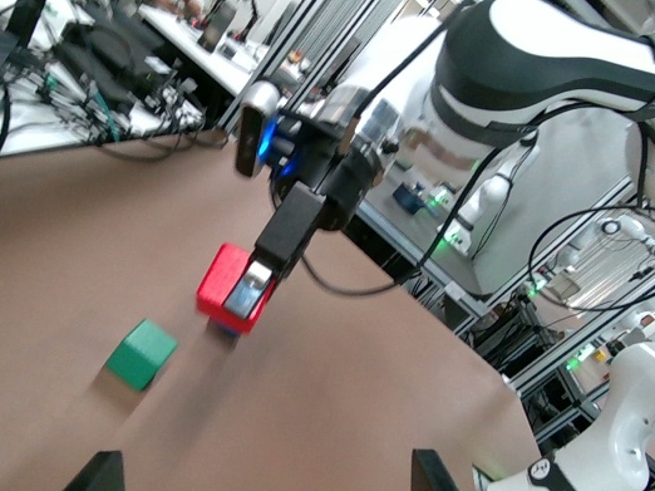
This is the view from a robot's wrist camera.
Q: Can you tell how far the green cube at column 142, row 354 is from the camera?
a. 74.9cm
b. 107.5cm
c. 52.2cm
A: c.
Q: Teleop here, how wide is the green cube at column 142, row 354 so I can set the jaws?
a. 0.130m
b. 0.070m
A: b.
